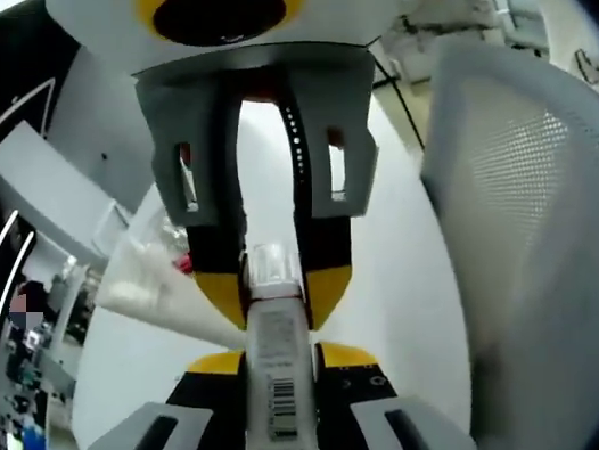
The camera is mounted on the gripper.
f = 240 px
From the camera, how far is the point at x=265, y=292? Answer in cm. 11.6
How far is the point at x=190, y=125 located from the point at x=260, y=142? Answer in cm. 54.0
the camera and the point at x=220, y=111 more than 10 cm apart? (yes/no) No
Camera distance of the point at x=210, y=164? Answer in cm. 8.2
